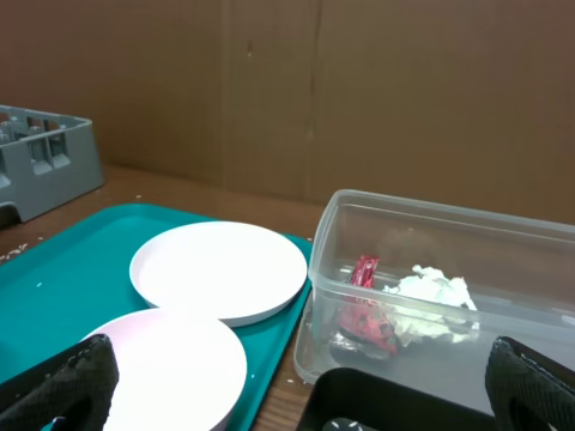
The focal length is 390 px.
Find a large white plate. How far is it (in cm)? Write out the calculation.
Pixel: (222, 268)
Edges: (139, 249), (298, 290)
Apparent span = √((298 - 139)² + (290 - 249)²) = 164 px
Physical span ≈ 18.2 cm
Depth = focal length · physical span / apparent span = 390 · 18.2 / 164 = 43.3 cm
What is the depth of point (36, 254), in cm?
42.3
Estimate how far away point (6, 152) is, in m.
0.47
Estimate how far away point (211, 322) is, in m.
0.30
